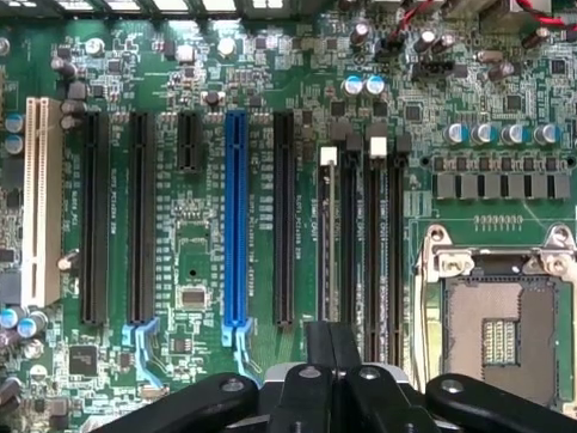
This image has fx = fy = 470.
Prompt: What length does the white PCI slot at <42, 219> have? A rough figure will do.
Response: 0.08 m

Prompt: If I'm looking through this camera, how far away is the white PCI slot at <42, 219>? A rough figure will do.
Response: 0.19 m

